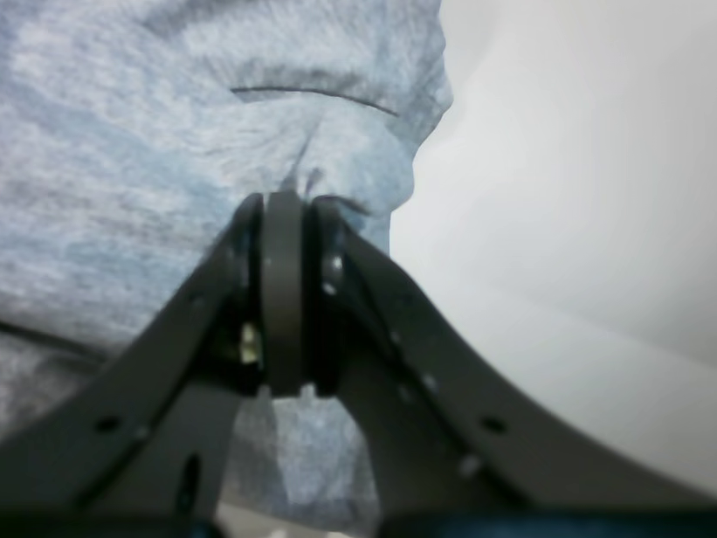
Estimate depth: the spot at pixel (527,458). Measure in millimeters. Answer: 53 mm
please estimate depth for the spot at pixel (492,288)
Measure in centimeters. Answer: 23.5 cm
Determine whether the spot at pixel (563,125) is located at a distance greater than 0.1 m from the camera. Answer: Yep
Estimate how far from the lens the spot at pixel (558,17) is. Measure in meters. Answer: 0.240 m
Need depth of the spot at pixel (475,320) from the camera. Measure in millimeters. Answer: 232 mm
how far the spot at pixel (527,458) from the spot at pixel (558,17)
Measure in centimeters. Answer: 25.1 cm
